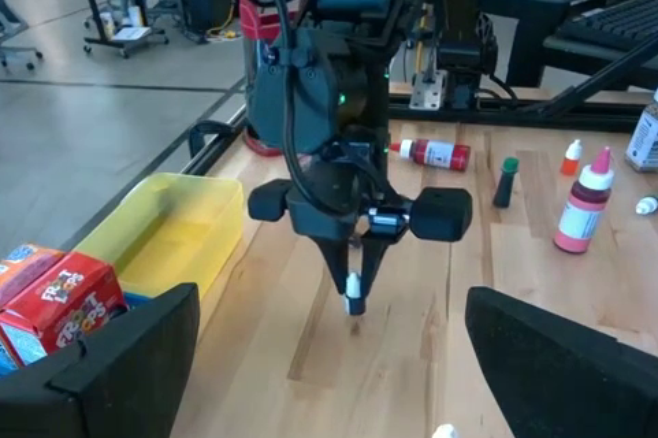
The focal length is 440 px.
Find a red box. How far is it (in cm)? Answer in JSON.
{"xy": [69, 301], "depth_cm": 30.4}
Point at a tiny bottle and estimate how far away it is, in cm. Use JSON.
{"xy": [593, 188], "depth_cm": 38.8}
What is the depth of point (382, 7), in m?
0.27
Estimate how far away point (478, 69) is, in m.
0.58
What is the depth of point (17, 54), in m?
3.44
